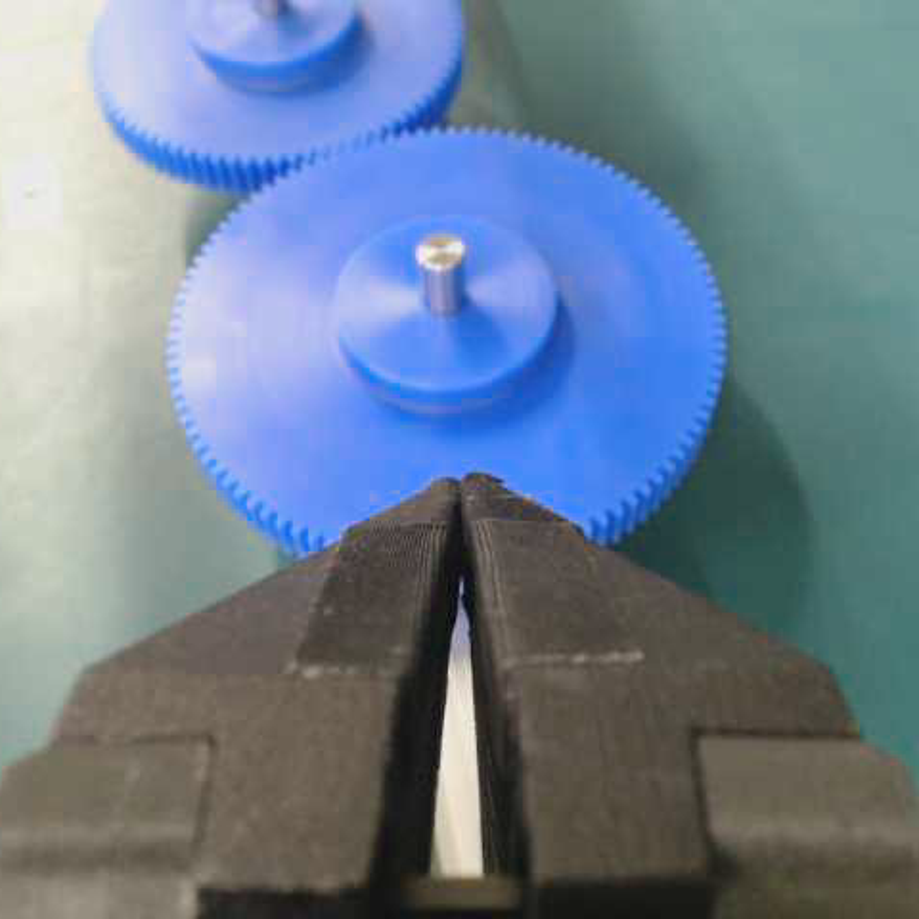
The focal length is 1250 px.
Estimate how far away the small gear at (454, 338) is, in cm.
33.6
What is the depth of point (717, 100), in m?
0.451
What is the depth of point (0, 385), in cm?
39.3
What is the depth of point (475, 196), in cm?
36.1
